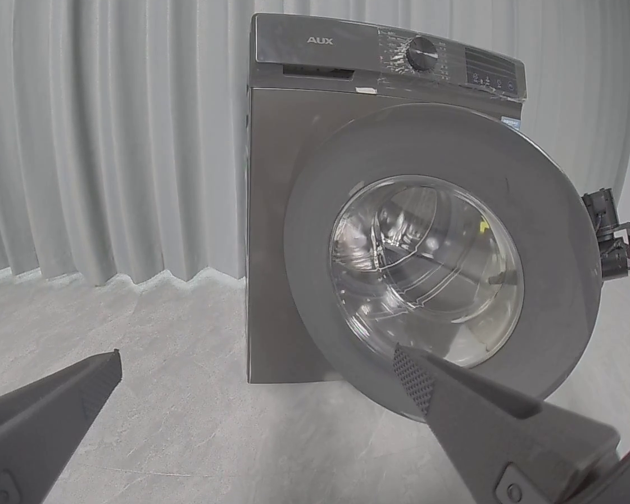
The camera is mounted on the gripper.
3D dist the point at (x=274, y=235) to the point at (x=255, y=286): 120 millimeters.
3D dist the point at (x=411, y=59) to the point at (x=109, y=228): 1104 millimeters.
3D dist the point at (x=222, y=304) to the point at (x=102, y=310): 440 millimeters.
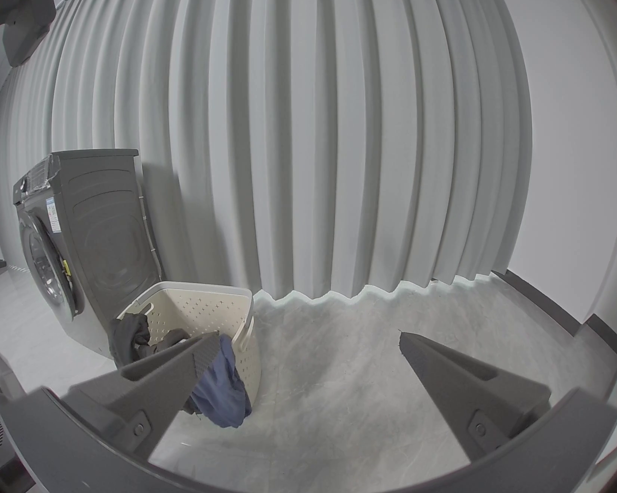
3D dist the point at (x=443, y=298) to the point at (x=336, y=137): 1057 millimeters.
3D dist the point at (x=224, y=166) to the point at (x=210, y=149): 151 millimeters.
3D dist the point at (x=451, y=103) to the point at (x=305, y=200): 869 millimeters.
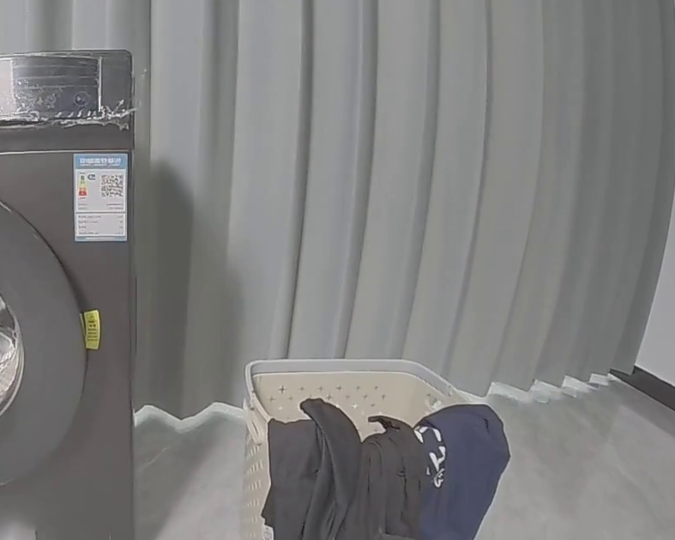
3D dist the point at (x=534, y=294) to the point at (x=269, y=179): 1059 millimeters.
3D dist the point at (x=240, y=51) to the point at (x=297, y=536): 1081 millimeters.
3D dist the point at (x=356, y=538) to the point at (x=226, y=397): 721 millimeters.
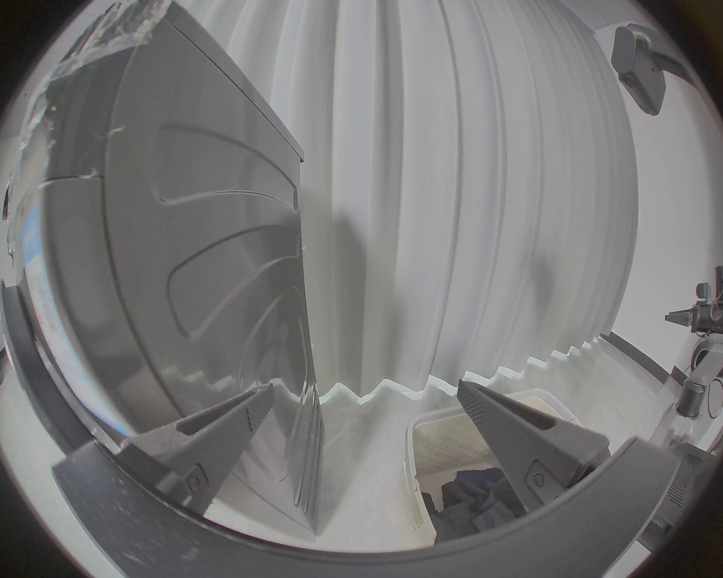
3D dist the point at (x=511, y=327) to the point at (x=272, y=232): 890 millimeters.
3D dist the point at (x=350, y=355) to the point at (x=200, y=384): 619 millimeters.
3D dist the point at (x=290, y=121) to the point at (x=261, y=273): 458 millimeters.
